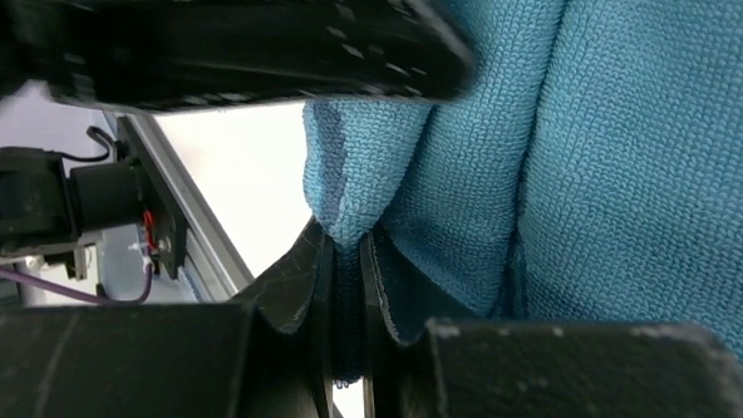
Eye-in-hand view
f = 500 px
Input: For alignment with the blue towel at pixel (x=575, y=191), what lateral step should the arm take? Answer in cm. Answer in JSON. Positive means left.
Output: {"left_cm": -5.0}
